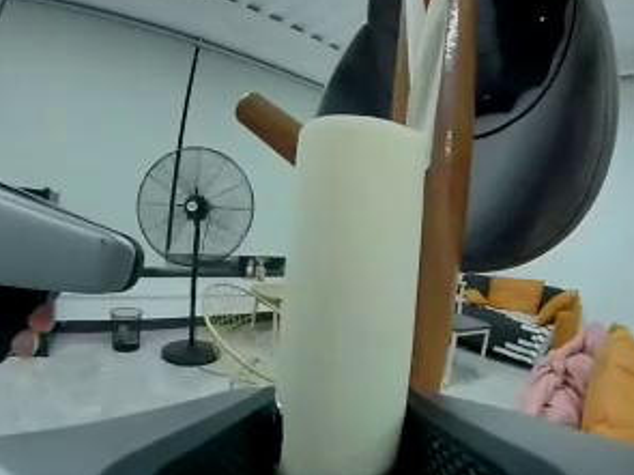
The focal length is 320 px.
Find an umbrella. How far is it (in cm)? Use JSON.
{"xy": [349, 306], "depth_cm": 8.1}
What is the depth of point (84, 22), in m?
1.919
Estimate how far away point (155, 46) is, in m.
2.306
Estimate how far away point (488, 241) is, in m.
0.119
